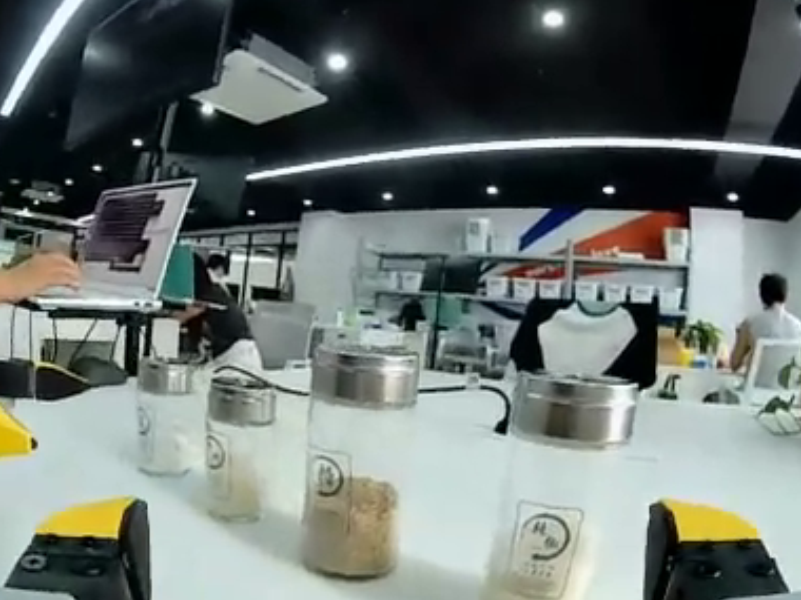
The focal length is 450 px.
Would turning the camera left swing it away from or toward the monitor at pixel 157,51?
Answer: Toward.
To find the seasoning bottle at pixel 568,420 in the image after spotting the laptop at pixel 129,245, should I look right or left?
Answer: Right.
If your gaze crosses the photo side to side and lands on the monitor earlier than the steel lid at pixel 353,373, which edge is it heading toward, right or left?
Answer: Right.
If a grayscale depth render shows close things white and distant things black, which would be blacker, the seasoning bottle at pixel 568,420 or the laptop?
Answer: The laptop.
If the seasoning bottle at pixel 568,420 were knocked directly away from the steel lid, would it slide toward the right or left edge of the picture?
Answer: Right.
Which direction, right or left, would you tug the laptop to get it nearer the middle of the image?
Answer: Right.
